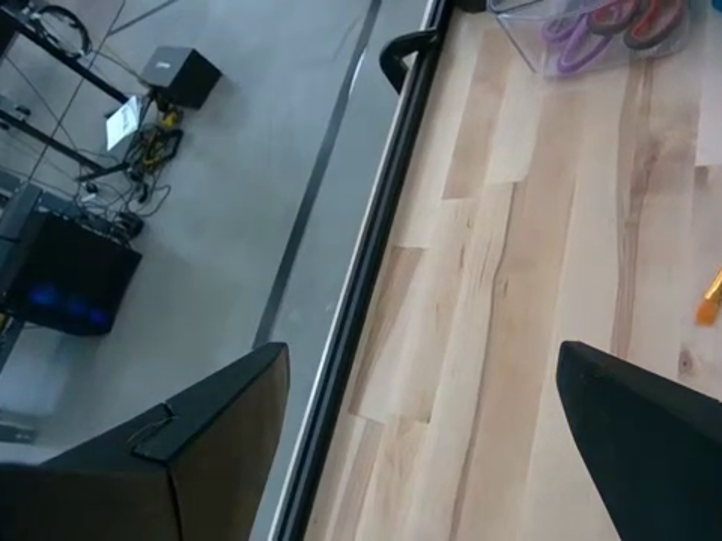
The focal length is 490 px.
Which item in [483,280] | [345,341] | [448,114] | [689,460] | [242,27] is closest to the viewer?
[689,460]

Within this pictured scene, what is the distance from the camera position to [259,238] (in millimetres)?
2165

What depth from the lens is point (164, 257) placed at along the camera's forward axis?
8.350ft

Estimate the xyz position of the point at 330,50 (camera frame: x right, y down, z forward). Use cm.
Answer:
(-15.1, -109.8, 243.8)

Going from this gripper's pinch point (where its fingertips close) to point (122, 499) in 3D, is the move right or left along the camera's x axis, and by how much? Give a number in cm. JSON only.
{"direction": "left", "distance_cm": 3.9}

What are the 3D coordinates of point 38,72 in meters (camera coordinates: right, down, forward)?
(-2.606, -1.599, 4.021)

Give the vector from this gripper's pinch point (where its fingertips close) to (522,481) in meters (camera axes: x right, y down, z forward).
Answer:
(0.103, 0.133, 0.237)

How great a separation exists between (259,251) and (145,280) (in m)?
0.831

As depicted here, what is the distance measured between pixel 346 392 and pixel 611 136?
33.3 centimetres

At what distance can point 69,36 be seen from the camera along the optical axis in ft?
9.773

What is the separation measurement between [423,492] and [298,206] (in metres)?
1.793

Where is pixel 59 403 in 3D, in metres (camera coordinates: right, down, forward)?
(-1.587, 0.702, 2.603)

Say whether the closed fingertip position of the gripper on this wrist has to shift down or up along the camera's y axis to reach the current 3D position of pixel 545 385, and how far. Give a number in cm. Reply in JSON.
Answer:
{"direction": "down", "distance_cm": 6.7}

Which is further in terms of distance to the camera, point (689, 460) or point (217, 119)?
point (217, 119)

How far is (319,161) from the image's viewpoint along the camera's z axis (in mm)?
2130

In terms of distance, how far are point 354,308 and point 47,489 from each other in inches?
17.52

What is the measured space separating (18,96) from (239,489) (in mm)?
4911

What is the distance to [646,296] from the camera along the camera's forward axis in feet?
1.134

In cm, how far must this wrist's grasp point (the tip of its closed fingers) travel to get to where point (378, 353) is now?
36.1

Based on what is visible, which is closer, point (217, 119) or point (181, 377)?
point (181, 377)

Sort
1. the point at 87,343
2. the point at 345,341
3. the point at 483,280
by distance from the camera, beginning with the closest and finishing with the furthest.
1. the point at 483,280
2. the point at 345,341
3. the point at 87,343

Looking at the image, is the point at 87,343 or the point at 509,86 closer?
the point at 509,86

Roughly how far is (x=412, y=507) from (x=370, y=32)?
232.5cm

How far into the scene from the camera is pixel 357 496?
41.8 centimetres

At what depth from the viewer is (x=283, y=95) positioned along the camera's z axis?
8.264ft

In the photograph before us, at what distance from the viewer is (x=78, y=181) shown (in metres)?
3.187

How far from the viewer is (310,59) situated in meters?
2.509
